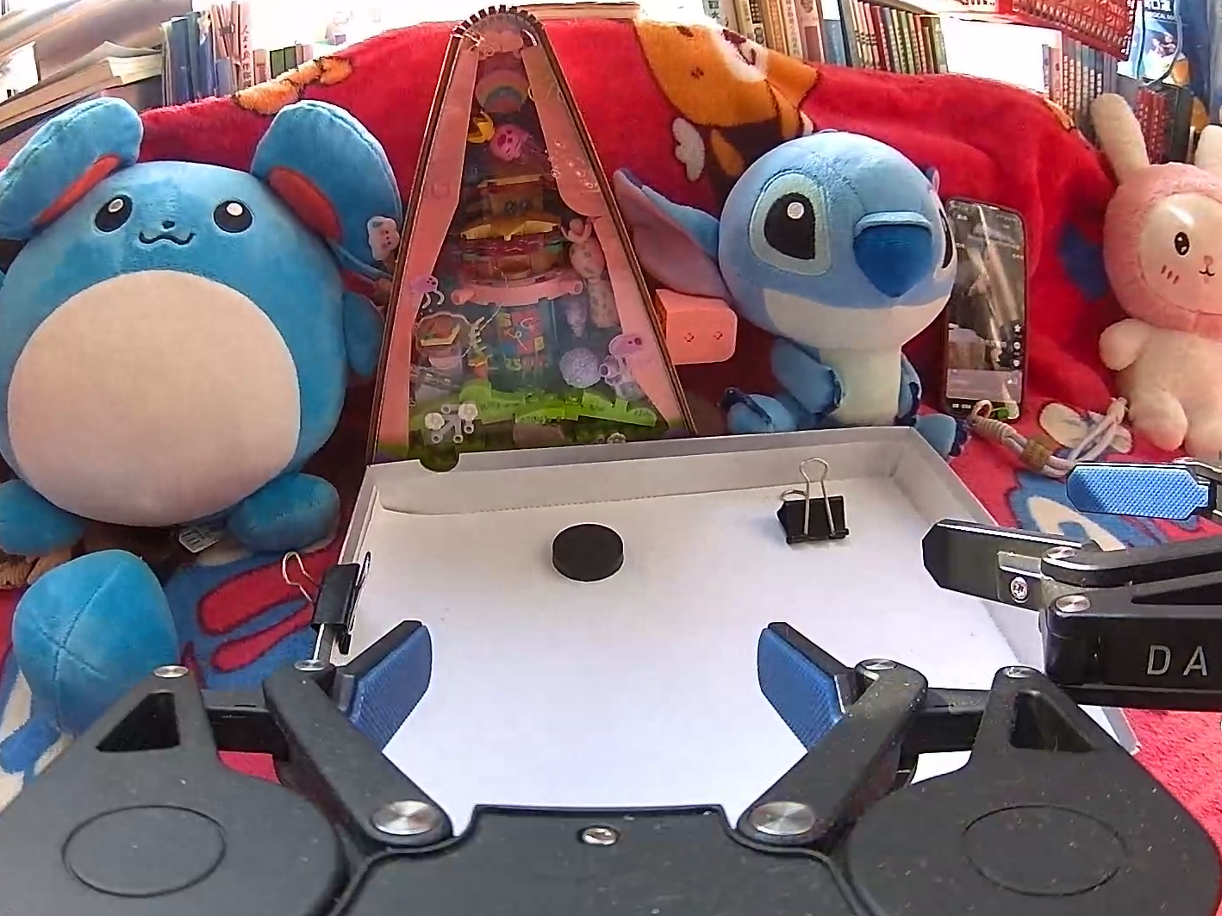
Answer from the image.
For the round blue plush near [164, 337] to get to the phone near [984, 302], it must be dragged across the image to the right.
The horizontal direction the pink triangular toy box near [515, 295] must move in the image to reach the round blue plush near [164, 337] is left.
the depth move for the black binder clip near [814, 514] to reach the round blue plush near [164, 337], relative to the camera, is closer
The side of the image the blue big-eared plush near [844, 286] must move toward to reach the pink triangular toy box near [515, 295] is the left.
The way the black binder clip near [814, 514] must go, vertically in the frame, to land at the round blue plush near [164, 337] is up.
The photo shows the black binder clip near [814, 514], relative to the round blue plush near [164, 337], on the right.
